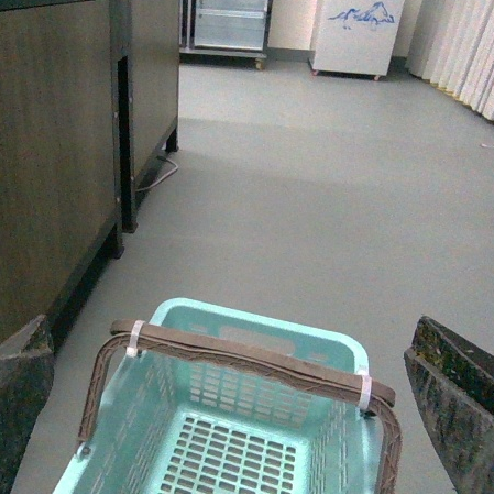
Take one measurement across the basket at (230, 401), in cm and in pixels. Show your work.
True size ~ 27.4 cm
Edge pixels: (88, 396), (394, 396)
Size in pixels = 394 - 88 = 306 px
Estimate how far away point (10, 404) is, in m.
0.081
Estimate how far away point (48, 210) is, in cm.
64.7
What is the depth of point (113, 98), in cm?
89.1
